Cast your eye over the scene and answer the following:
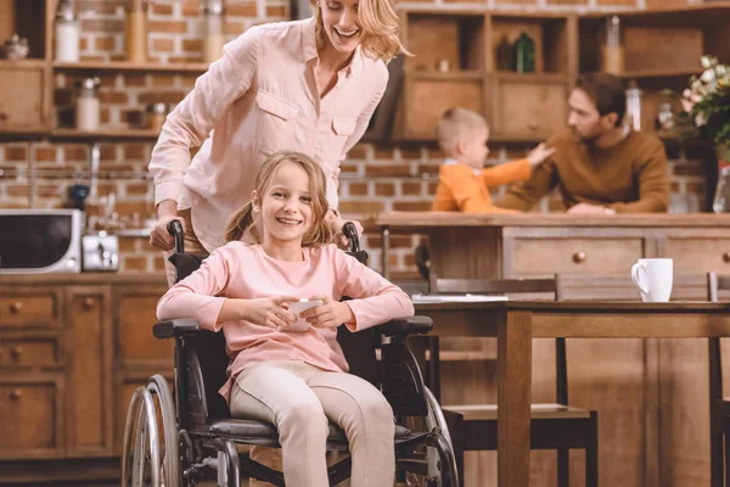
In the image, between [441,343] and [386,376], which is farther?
[441,343]

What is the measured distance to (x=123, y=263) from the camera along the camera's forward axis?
8763mm

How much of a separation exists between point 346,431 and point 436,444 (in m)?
0.16

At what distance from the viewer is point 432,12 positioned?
891 centimetres

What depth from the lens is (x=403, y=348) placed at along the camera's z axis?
3.99 metres

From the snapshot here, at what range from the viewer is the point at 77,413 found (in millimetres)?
7910

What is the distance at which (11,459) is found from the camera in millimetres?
7832

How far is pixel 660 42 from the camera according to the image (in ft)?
30.8

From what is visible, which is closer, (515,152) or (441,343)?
(441,343)

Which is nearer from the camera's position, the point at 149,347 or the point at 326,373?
the point at 326,373

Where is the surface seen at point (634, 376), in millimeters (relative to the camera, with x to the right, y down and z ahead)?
(791, 391, 5975)

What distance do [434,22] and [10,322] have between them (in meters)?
2.50

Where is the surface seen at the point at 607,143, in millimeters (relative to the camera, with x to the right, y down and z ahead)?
(921, -381, 7727)

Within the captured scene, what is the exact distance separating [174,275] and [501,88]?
15.0 ft

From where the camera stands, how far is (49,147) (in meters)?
8.80

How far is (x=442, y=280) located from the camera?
18.6 ft

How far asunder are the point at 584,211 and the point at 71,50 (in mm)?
2595

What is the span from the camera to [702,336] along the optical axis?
4.27 m

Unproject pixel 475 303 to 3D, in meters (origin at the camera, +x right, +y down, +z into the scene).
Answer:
(0.23, 0.13, 4.35)

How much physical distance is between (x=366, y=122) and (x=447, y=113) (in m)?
3.14

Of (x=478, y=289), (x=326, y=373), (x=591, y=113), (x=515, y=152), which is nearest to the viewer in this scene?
(x=326, y=373)

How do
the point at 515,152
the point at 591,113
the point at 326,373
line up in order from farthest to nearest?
the point at 515,152, the point at 591,113, the point at 326,373

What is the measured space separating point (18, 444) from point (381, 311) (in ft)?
13.7
